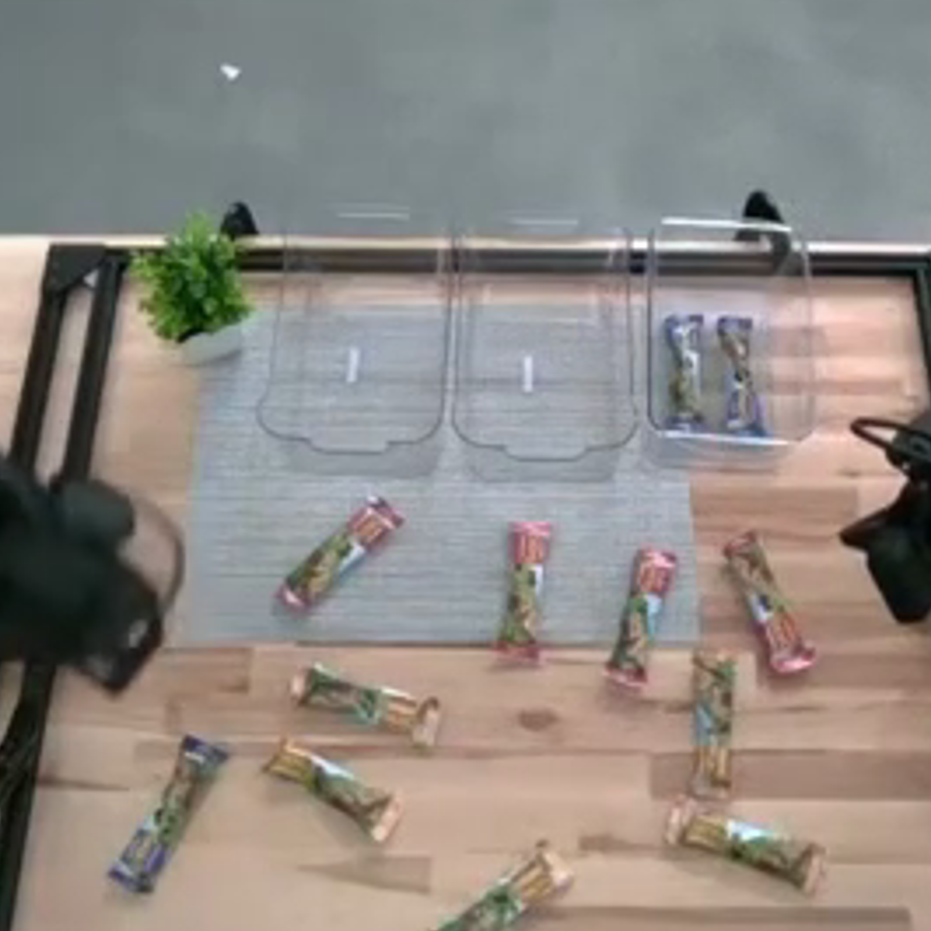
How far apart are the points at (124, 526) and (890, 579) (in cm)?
53.9
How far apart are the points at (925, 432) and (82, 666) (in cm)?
61.0
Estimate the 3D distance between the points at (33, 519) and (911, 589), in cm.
58.0
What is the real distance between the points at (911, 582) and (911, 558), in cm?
1.8
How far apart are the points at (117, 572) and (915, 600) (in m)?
0.534
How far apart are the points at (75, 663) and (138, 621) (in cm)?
4.8
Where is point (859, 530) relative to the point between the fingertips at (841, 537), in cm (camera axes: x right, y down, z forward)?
0.5, -0.8, -2.7
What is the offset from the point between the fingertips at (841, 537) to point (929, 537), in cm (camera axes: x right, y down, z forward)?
3.6, -0.8, -9.0
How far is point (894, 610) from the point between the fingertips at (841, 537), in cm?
12.3
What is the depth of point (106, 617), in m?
0.663
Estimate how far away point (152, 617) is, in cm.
75.7
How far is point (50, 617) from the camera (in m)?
0.644
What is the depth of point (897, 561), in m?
0.777
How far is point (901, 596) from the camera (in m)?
0.784
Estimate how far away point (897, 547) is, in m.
0.786
